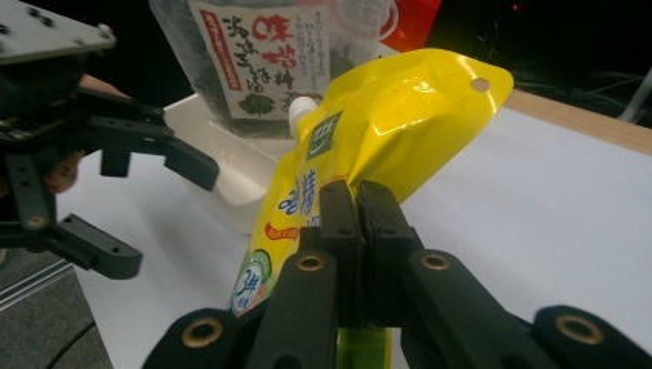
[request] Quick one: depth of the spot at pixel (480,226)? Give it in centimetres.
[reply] It's 30.7 centimetres away.
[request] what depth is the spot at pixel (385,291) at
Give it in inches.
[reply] 3.1 inches.
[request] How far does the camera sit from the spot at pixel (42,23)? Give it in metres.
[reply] Somewhere near 0.167 metres.
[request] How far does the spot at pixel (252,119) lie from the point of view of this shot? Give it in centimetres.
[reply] Close to 34.0 centimetres.
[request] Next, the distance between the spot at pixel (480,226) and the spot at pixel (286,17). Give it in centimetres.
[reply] Estimated: 24.3 centimetres.
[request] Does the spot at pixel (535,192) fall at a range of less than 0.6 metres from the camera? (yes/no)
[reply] Yes.
